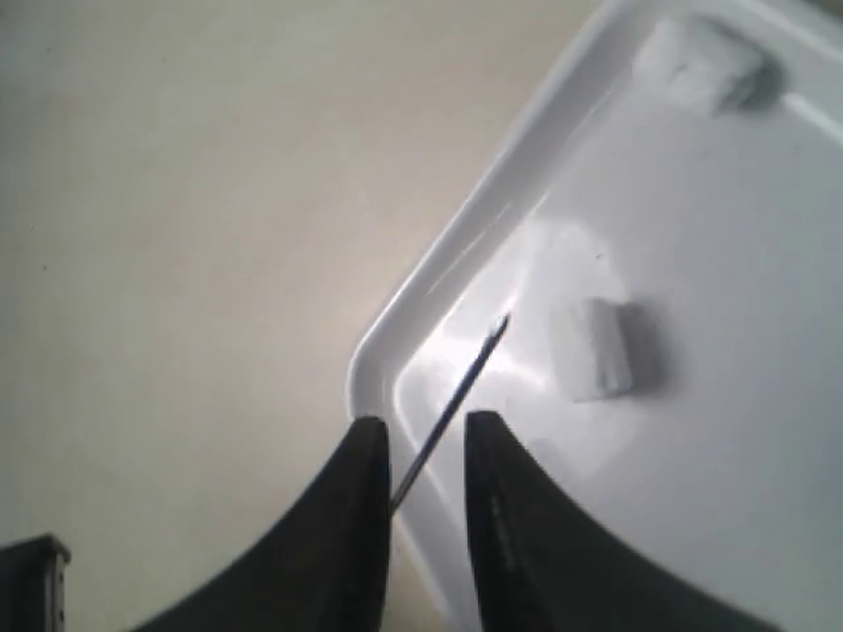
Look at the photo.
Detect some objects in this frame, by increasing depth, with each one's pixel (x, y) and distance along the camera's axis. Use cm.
white tray: [721, 237], 16.6 cm
white block: [700, 66], 16.7 cm
white block: [590, 361], 17.4 cm

